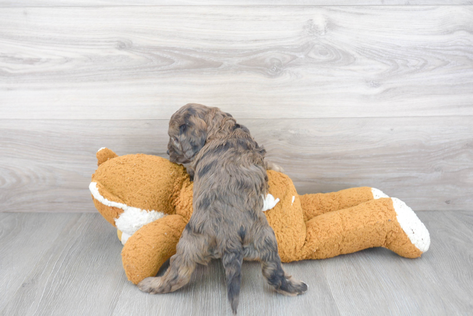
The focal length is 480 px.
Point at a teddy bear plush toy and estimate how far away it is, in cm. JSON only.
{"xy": [289, 215], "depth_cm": 86.0}
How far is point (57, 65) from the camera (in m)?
0.988
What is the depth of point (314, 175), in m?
1.047
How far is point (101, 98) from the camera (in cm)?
99.9
